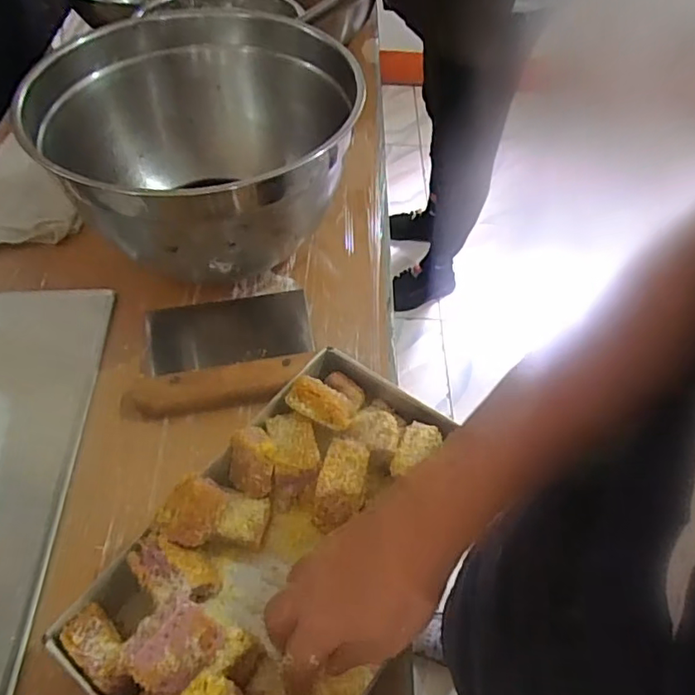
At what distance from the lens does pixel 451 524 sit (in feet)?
0.92

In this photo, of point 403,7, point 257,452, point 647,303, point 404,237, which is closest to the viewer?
point 647,303

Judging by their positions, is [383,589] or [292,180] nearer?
[383,589]

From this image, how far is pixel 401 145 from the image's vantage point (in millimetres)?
2223

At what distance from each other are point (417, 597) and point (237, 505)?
0.502ft

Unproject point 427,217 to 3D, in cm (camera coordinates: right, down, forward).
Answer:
(25.1, -40.8, 179.5)

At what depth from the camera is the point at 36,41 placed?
2.936 ft

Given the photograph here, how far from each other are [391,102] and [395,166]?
0.58 m

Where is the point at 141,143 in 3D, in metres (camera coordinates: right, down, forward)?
(-0.200, -0.197, 0.550)

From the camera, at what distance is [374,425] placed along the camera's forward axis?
0.38 meters

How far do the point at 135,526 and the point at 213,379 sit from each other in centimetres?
12.3

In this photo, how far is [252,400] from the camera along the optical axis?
0.46 m

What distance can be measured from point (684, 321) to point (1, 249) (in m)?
0.59

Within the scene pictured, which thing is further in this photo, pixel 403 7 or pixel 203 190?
pixel 403 7

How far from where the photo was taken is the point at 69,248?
56.1 cm

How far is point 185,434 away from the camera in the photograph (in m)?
0.45

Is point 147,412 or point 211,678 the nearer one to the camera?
point 211,678

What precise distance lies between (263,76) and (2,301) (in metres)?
0.34

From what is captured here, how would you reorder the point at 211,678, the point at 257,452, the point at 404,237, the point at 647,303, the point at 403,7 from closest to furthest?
1. the point at 647,303
2. the point at 211,678
3. the point at 257,452
4. the point at 403,7
5. the point at 404,237

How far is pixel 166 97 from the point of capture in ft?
1.86

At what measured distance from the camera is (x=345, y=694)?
0.33 metres

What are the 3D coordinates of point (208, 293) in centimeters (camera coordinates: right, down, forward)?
(-13.0, -5.0, 52.9)

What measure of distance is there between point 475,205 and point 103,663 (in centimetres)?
150.0
